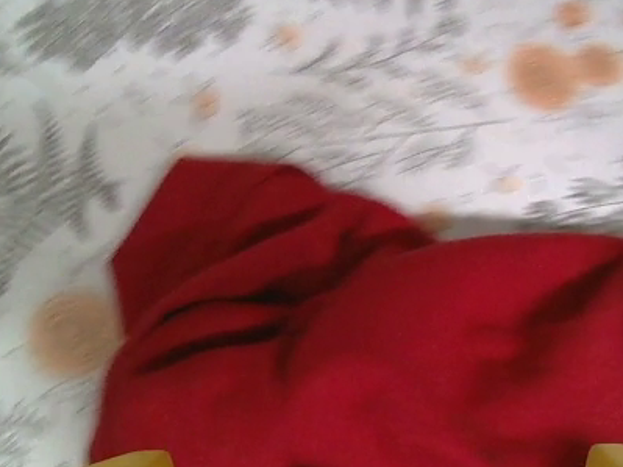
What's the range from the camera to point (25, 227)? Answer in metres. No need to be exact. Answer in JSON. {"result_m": 0.30}
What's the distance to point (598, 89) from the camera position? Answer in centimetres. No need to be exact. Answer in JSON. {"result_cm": 36}
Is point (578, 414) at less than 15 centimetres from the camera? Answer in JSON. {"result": false}
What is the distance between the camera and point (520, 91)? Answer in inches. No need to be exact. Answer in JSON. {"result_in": 14}
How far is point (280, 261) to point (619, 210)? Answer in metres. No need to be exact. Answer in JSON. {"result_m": 0.20}
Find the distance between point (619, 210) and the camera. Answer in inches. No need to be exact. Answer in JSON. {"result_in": 13}
